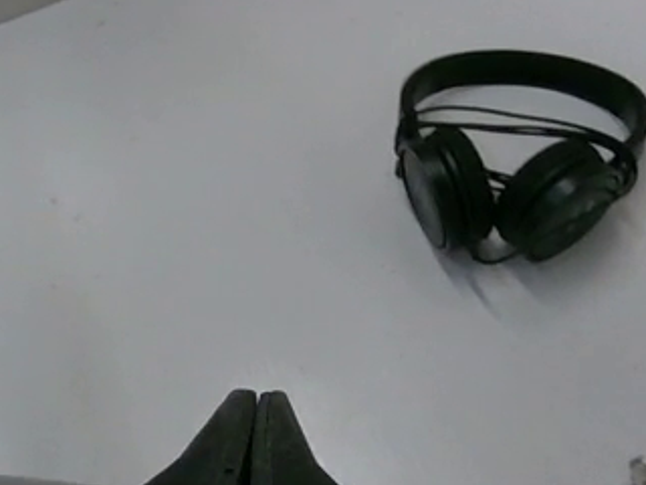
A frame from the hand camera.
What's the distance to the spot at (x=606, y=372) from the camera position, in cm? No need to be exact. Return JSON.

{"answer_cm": 42}

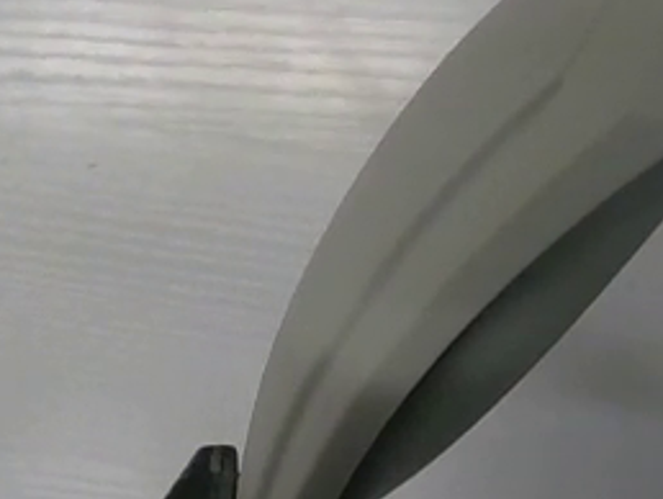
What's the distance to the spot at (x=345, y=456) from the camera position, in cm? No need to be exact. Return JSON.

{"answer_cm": 9}

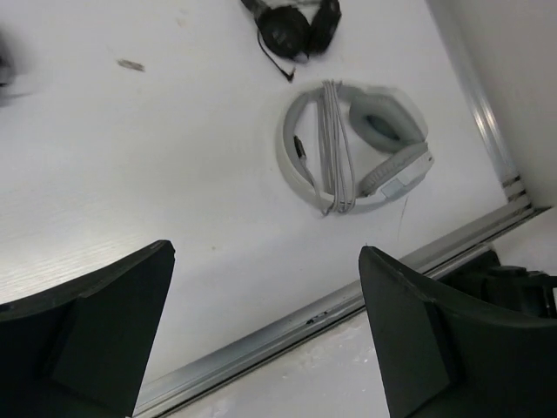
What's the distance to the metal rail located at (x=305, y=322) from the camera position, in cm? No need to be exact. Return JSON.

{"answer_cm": 47}

